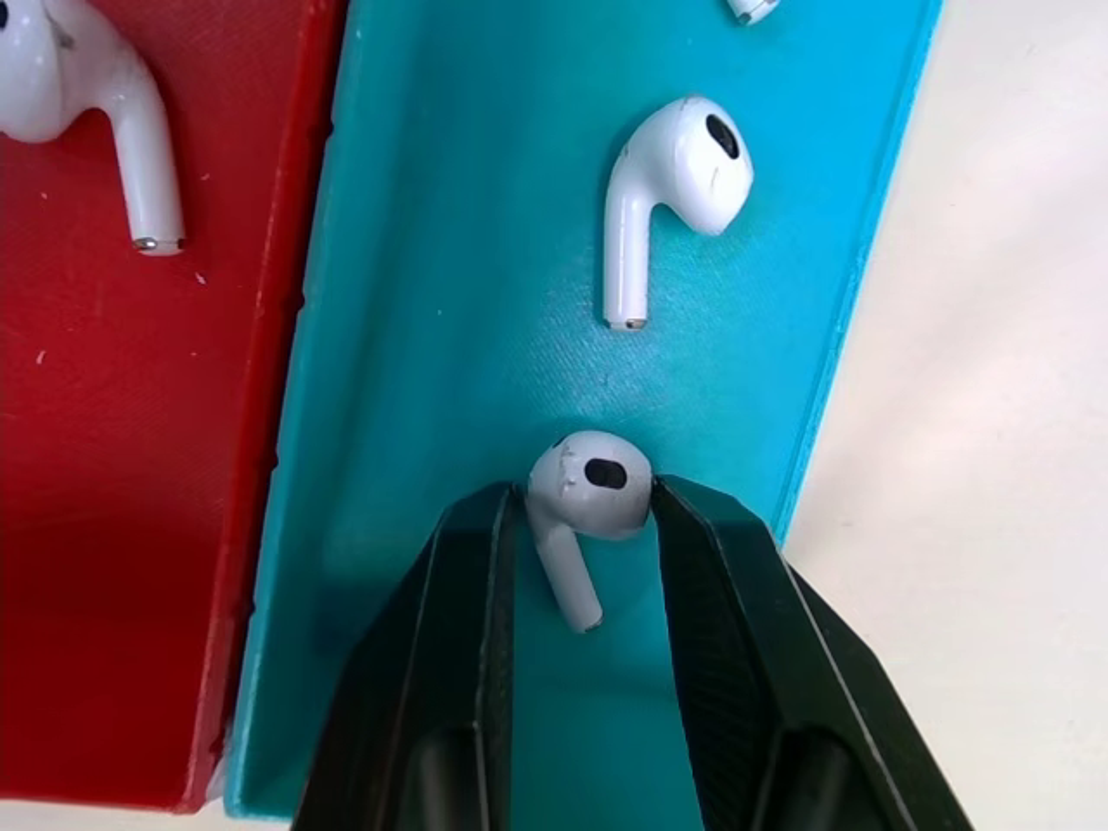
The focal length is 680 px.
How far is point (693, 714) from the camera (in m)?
0.075
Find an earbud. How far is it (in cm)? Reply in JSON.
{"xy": [586, 494], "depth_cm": 9.2}
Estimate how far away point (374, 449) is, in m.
0.104
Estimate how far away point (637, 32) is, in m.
0.100
